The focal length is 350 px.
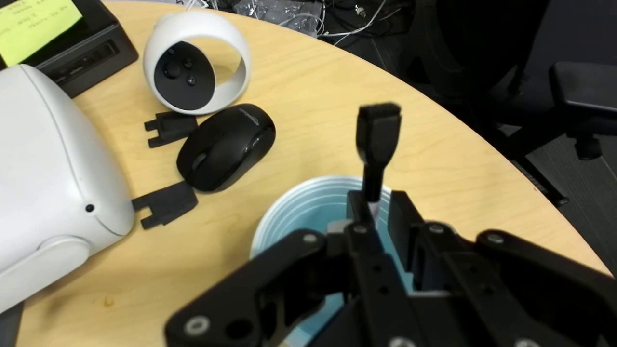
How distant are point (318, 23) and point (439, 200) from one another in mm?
1157

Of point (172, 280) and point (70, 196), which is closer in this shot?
point (70, 196)

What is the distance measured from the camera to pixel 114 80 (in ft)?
1.196

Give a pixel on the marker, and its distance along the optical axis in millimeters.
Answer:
(378,134), 149 millimeters

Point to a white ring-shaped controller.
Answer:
[197, 63]

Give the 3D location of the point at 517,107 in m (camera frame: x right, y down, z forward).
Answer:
(0.378, -0.123, 0.649)

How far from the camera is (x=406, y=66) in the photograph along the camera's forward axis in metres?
0.856

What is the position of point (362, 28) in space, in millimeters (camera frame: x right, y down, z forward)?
(194, -548, 1331)

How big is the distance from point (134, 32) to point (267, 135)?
0.687 feet

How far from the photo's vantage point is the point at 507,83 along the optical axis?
2.007 ft

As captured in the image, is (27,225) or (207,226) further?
(207,226)

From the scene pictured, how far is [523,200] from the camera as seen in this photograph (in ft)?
1.046

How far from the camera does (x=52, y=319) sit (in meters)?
0.272

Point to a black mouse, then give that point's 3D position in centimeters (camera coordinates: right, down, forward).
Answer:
(225, 145), at (-7.4, -2.5, 30.4)

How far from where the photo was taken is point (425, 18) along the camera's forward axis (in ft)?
2.495

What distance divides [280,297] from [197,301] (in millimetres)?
24

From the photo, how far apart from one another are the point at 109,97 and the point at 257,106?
0.506ft

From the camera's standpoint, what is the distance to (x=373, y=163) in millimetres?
156

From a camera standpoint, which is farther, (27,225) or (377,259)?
(27,225)

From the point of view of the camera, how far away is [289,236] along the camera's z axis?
0.121 metres
